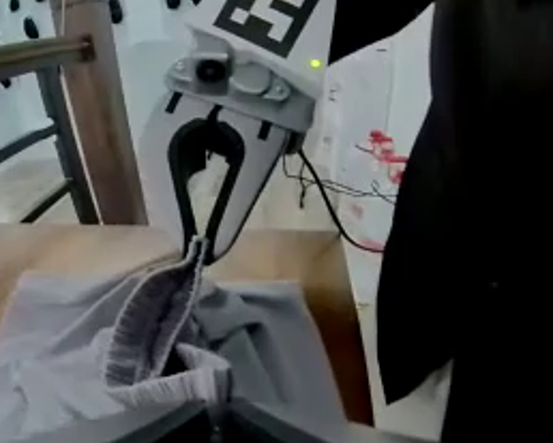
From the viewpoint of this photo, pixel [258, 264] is 32.7 cm away.
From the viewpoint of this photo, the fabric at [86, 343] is 21.9 cm away.
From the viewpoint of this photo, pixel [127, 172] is 109.9 cm away.
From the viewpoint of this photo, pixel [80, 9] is 78.5 cm away.
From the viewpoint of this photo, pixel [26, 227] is 37.7 cm away.
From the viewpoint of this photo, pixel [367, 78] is 187.1 cm away.
